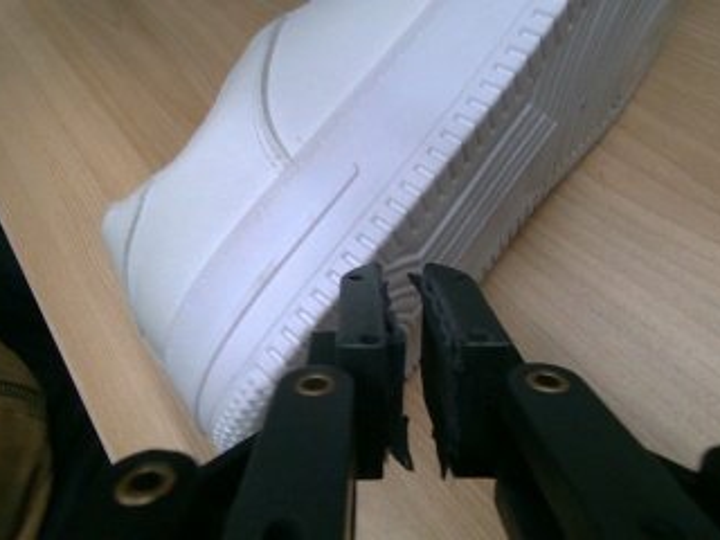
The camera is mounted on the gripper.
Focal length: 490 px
(1) What's the depth of the spot at (379,268) in this frame, in metres?
Solution: Maybe 0.11 m.
(2) What's the depth of the spot at (649,349) in this frame, in metres?
Solution: Maybe 0.16 m.
(3) What's the depth of the spot at (70,264) in this frame, in metres?
Solution: Maybe 0.24 m.
